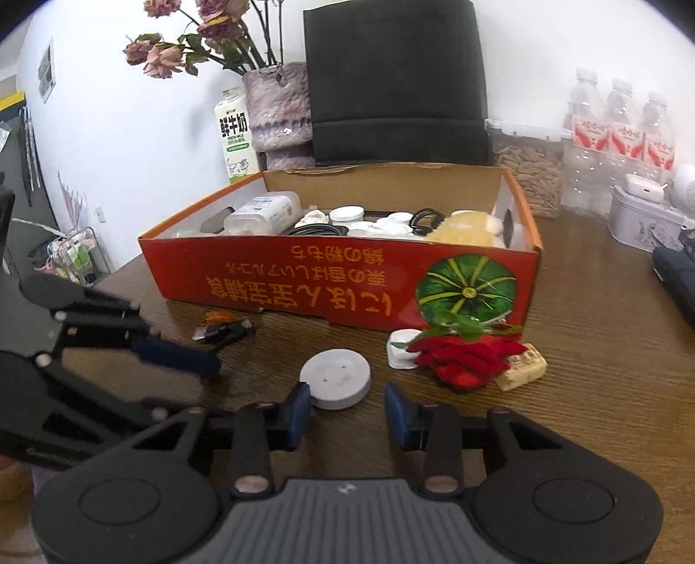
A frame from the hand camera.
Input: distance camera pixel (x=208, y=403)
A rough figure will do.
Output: Approx. 18 cm
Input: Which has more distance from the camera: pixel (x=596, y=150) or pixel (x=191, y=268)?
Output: Pixel (x=596, y=150)
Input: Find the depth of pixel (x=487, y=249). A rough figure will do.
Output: Approx. 15 cm
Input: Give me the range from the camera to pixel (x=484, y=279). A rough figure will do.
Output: Approx. 16 cm
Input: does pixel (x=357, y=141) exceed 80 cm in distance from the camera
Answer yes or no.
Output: No
